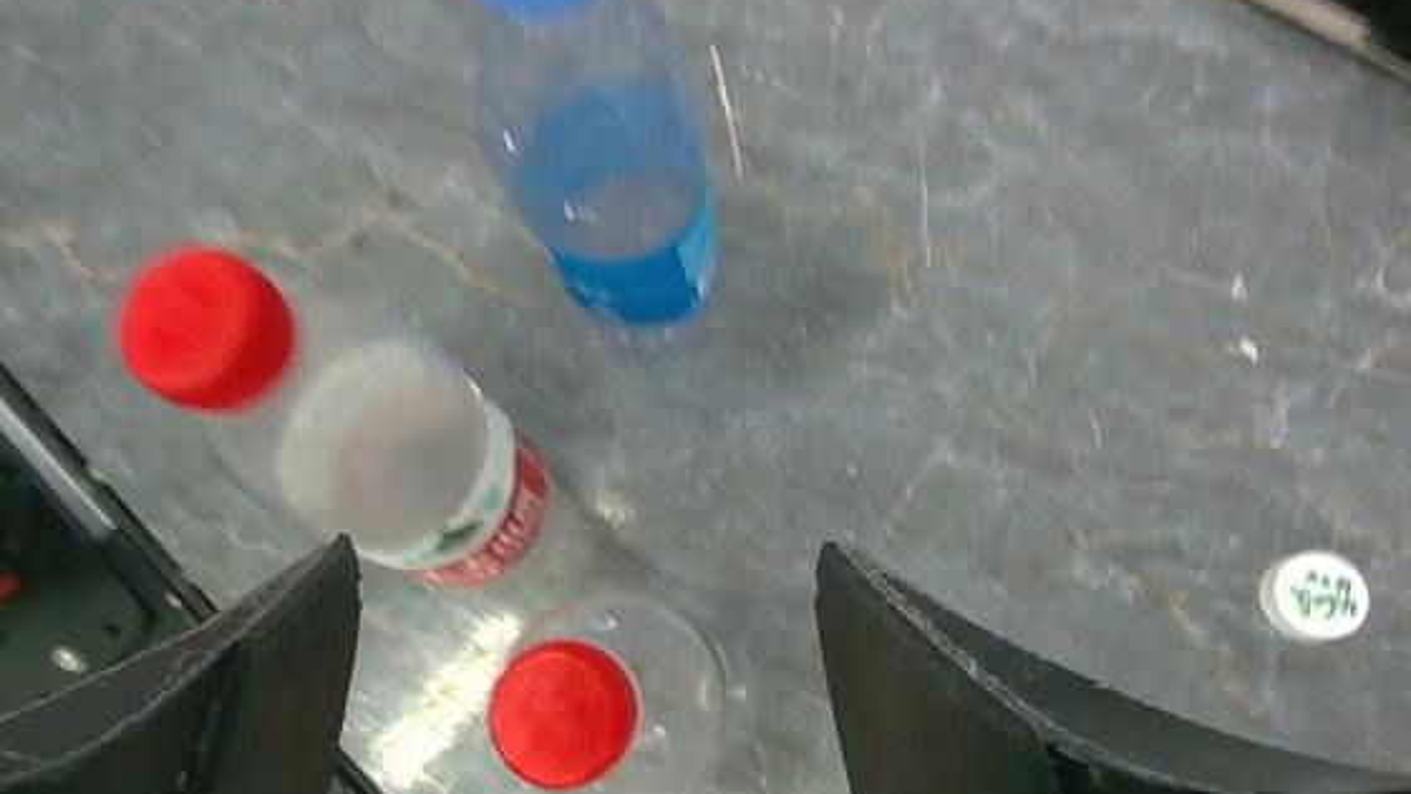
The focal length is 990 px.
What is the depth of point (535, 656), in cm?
21.4
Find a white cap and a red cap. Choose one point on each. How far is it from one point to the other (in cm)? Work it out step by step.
White cap: pixel (1313, 591), depth ≈ 33.6 cm
Red cap: pixel (205, 326), depth ≈ 19.0 cm
Gap in the image plane ≈ 33.1 cm
Depth gap = 33.6 - 19.0 = 14.6 cm
Distance = sqrt(gap in the image plane^2 + depth gap^2) = sqrt(33.1^2 + 14.6^2) = 36.2 cm
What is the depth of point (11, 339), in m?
0.475
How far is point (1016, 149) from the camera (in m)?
0.409
